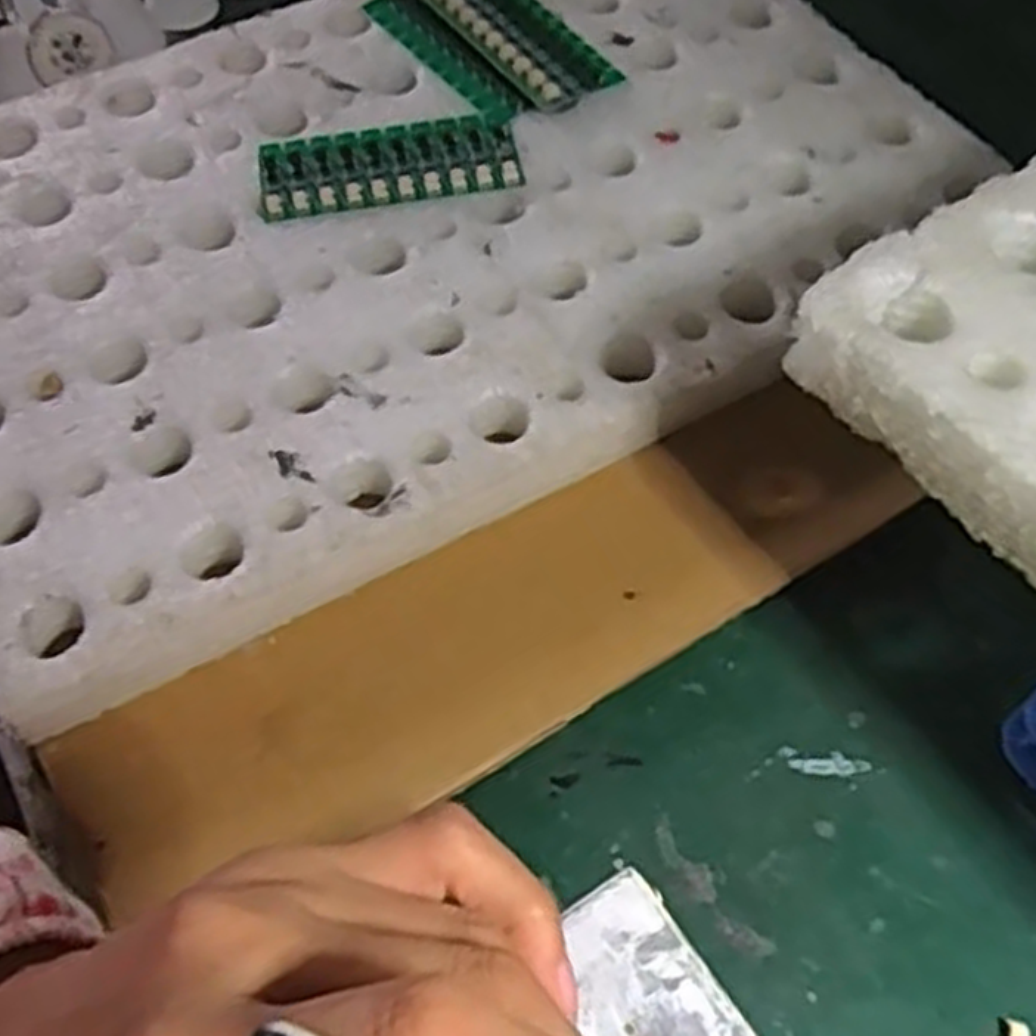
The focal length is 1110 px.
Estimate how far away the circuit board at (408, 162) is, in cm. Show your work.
Edges: (259, 184), (516, 147)
Real span ≈ 14.1 cm
Span in pixels = sqrt((516 - 259)^2 + (184 - 147)^2) = 260 px
Distance = focal length * real span / span in pixels = 1110 * 14.1 / 260 = 60.2 cm
